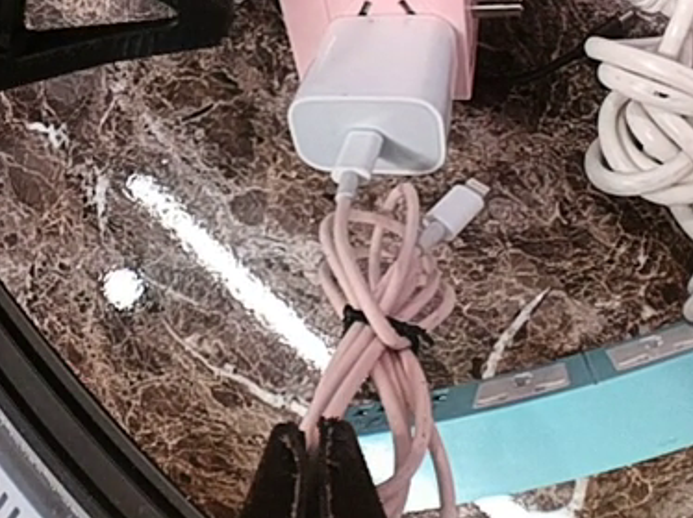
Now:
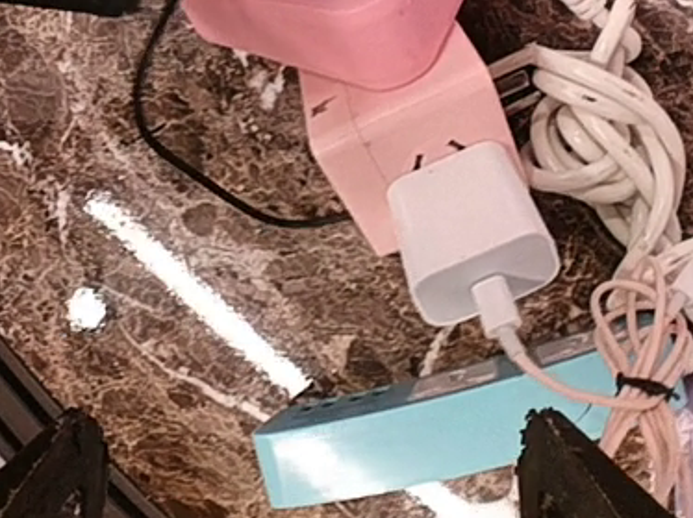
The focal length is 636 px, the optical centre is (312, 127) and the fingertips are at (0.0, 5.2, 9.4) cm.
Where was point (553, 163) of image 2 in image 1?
[623, 164]
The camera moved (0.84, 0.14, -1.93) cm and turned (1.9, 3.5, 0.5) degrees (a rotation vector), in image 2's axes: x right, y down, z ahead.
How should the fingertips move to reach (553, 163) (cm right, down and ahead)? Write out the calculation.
In image 1: (623, 164)
Lens distortion: too large to triangulate
Depth by eye ≈ 21.5 cm
Right of the camera ≈ 8.5 cm
Down from the camera ≈ 1.3 cm
Offset = (right, down, depth) − fingertips = (8.5, 1.3, 21.5) − (0.0, 5.2, 9.4) = (8.5, -3.9, 12.1) cm
Between the fingers? no
